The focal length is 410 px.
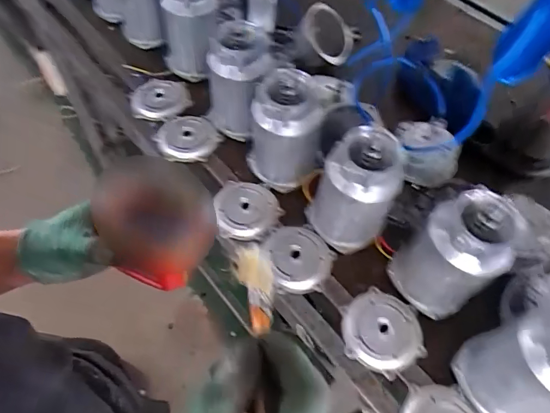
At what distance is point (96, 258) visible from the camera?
374mm

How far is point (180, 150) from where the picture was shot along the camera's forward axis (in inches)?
34.43

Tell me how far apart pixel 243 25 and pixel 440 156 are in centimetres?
45.5

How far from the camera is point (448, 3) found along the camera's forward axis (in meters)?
1.310

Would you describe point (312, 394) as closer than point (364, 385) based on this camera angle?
Yes

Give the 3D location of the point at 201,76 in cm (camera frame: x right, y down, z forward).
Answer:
(-17.5, -31.1, 96.8)

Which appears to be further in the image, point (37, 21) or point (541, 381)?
point (37, 21)

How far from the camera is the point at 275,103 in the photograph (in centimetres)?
67.7

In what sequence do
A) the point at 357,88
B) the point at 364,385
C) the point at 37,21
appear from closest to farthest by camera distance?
the point at 364,385 < the point at 357,88 < the point at 37,21

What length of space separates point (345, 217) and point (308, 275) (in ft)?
0.395

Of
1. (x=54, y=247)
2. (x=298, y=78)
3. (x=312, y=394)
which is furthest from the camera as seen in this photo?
(x=298, y=78)

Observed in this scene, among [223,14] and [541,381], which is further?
[223,14]

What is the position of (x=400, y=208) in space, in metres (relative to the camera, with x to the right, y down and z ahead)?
(0.252, 0.004, 0.816)

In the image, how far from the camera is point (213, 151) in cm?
89.0

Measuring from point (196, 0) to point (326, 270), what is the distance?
0.625 metres

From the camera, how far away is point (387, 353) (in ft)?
2.113

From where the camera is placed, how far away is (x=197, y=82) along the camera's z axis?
988 millimetres

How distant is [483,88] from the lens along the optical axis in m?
0.590

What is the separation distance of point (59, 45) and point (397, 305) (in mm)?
1101

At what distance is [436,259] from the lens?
597 mm

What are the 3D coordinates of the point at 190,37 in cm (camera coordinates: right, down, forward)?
(-19.2, -38.1, 91.8)

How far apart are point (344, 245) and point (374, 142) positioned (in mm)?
216

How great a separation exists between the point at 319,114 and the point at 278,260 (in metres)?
0.263
